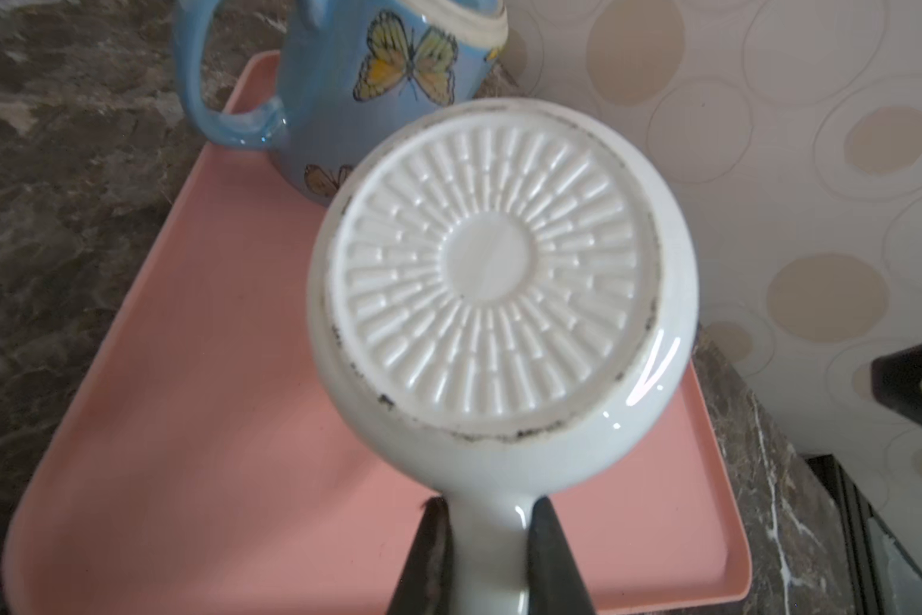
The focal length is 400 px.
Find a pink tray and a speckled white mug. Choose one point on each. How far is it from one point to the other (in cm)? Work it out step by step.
Pink tray: pixel (210, 522), depth ~ 13.3 cm
Speckled white mug: pixel (504, 271), depth ~ 8.6 cm
Gap in the image plane ~ 12.3 cm
Depth gap = 13.3 - 8.6 = 4.7 cm
Straight-line distance = sqrt(gap in the image plane**2 + depth gap**2) = sqrt(12.3**2 + 4.7**2) = 13.2 cm
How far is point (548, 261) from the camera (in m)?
0.086
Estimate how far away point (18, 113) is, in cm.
15.6
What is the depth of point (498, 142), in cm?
9.5
